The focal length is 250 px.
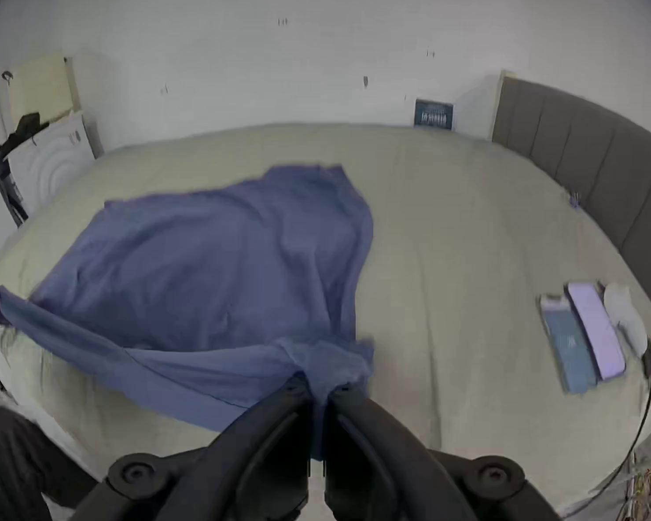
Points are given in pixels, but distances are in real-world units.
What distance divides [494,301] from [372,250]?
7.15 inches

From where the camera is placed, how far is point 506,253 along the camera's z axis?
0.331m

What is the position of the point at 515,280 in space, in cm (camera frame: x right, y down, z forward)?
(27.3, 2.8, 29.4)

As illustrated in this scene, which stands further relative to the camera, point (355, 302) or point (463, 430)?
point (355, 302)

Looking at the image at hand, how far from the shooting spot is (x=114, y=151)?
3.400 feet

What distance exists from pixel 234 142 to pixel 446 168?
68.6 cm

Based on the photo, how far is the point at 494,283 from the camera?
29.2 cm

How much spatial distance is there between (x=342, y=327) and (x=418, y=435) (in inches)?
5.24

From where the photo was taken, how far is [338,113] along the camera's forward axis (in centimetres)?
98.7

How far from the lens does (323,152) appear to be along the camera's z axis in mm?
639

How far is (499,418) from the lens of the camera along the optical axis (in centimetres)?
17.4

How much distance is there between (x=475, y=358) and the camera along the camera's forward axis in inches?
8.81

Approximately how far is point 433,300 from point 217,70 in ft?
4.076

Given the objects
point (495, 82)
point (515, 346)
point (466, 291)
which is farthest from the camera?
point (495, 82)

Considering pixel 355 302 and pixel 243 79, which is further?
pixel 243 79

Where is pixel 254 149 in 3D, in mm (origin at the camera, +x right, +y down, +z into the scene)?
(-210, -330, 682)

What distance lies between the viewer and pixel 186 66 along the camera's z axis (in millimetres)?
824

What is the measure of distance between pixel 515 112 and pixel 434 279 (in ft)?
2.954

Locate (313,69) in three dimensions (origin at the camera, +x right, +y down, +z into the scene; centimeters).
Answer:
(-4.8, -80.5, 86.1)

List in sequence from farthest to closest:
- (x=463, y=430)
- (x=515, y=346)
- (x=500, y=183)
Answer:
(x=500, y=183) > (x=515, y=346) > (x=463, y=430)

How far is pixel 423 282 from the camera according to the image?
301mm

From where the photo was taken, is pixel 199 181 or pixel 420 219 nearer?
pixel 420 219

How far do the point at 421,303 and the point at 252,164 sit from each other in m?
0.523
